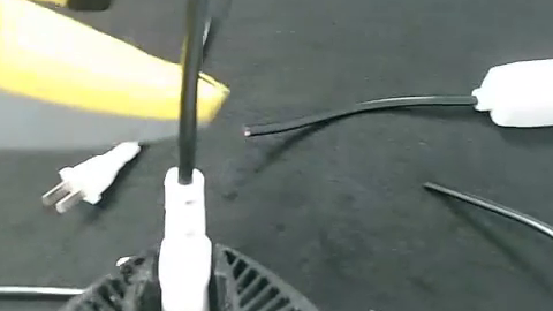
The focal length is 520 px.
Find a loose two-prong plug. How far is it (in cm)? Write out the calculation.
Position in the image: (89, 184)
Endpoints: (85, 161), (101, 196)
Size in the image = √((101 − 85)² + (196 − 161)²) = 38 px
Actual size ≈ 1.9 cm
Distance from the camera = focal length × actual size / size in the image = 520 × 1.9 / 38 = 26.0 cm
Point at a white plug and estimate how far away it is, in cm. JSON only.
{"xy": [183, 224], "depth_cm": 11.8}
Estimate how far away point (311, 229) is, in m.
0.24
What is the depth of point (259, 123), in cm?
27.3
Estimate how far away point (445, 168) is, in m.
0.26
